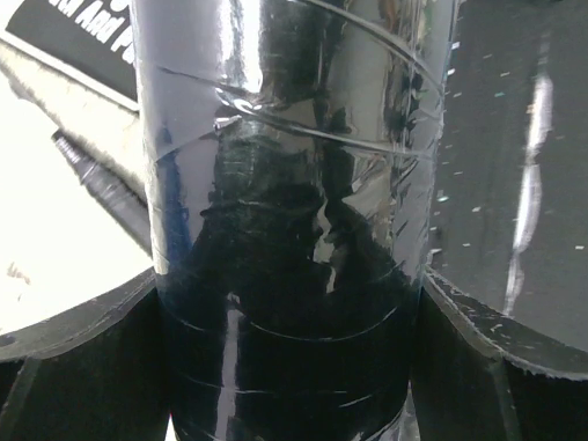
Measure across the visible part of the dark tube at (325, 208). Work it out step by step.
Actual size ≈ 5.9 cm
Edge pixels: (149, 208), (428, 208)
Apparent size = 428 − 149 = 279 px
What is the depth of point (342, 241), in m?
0.085
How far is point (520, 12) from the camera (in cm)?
31.9
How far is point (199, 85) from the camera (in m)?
0.075
